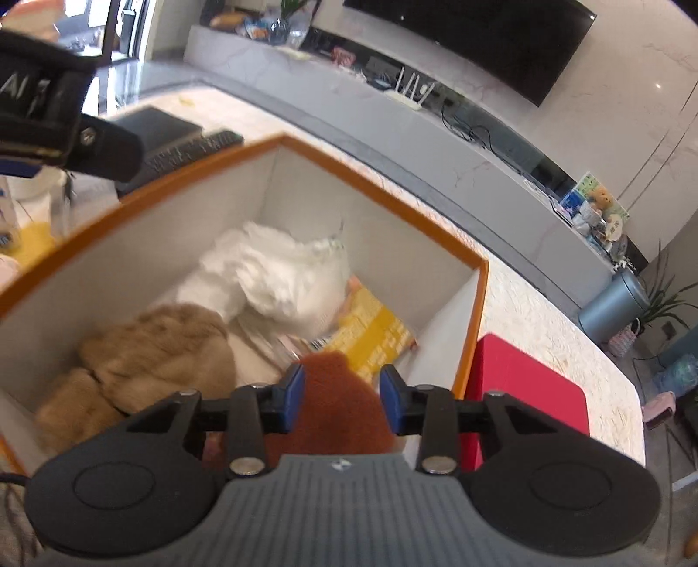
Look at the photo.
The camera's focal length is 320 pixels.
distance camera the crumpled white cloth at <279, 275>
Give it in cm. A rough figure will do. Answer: approx. 23 centimetres
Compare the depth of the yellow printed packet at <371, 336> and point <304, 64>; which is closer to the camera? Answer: the yellow printed packet at <371, 336>
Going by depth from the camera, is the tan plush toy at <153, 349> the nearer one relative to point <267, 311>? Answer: yes
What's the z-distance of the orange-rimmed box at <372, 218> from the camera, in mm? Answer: approx. 263 millimetres
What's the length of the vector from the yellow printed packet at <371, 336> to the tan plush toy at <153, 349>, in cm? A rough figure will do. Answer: approx. 15 centimetres
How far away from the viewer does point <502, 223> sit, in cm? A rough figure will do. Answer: approx. 146 centimetres
